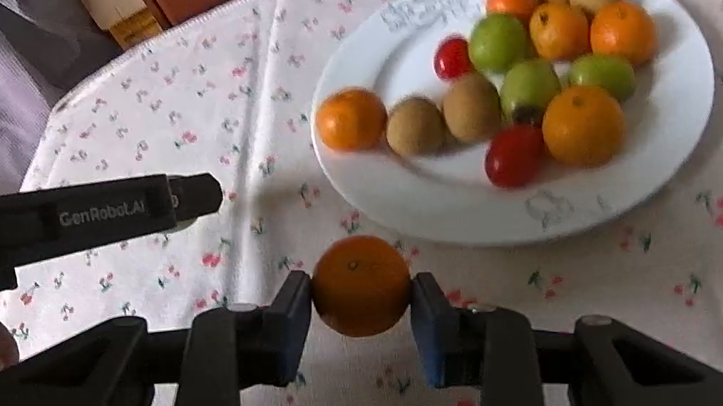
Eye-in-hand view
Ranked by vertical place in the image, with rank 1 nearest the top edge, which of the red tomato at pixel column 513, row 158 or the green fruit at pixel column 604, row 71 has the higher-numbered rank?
the red tomato
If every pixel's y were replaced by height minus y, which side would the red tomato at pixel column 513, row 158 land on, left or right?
right
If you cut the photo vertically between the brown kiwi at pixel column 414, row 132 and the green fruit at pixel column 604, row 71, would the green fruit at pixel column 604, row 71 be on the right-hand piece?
yes
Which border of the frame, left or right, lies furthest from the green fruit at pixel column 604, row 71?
left
